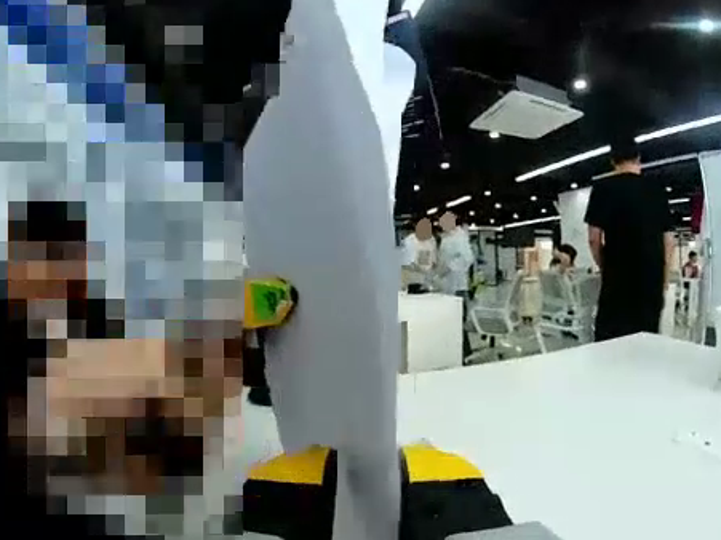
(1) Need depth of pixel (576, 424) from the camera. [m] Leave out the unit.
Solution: 0.36
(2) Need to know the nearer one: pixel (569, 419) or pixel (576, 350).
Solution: pixel (569, 419)
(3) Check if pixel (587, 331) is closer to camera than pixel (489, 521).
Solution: no
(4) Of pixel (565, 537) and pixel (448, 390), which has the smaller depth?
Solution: pixel (565, 537)
